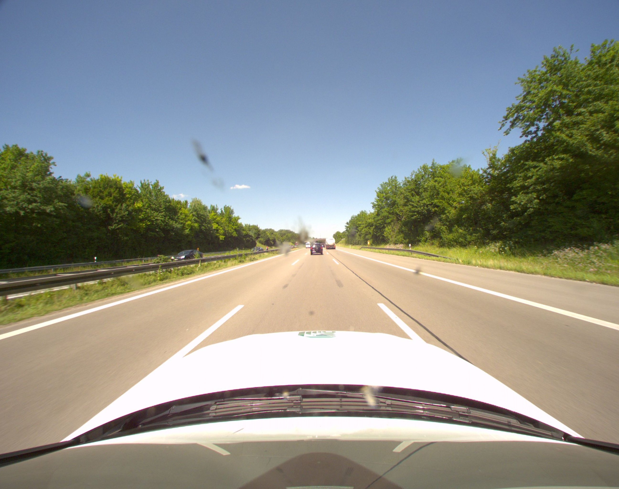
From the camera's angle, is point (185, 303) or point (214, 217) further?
point (214, 217)

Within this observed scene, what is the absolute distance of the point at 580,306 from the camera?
5.20 metres

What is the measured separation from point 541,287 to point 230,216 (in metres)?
79.0

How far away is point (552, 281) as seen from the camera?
27.5 feet

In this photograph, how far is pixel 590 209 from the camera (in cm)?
1267

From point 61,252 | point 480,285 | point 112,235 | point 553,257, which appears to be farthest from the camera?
point 112,235

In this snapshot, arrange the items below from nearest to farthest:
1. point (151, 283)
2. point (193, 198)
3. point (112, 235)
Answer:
1. point (151, 283)
2. point (112, 235)
3. point (193, 198)

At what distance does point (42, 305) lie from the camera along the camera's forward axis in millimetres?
6078

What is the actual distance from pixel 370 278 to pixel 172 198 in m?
56.4

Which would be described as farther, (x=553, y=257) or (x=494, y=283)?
(x=553, y=257)

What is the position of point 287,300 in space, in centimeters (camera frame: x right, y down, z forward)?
(-73, 156, 642)

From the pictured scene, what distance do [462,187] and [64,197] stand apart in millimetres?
42119

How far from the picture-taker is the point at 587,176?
491 inches

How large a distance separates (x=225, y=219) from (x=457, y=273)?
73.3 m

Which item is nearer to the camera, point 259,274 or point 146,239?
point 259,274

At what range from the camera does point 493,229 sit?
17.8m

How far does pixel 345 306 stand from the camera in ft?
18.6

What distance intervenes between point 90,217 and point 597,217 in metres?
47.6

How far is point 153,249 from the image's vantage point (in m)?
42.2

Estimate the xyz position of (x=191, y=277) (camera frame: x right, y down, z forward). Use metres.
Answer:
(-6.17, 1.71, 11.66)

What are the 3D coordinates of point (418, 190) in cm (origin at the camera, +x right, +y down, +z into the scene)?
(1633, -807, 3625)

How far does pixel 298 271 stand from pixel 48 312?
9.48 m

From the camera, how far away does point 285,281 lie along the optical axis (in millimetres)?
9669
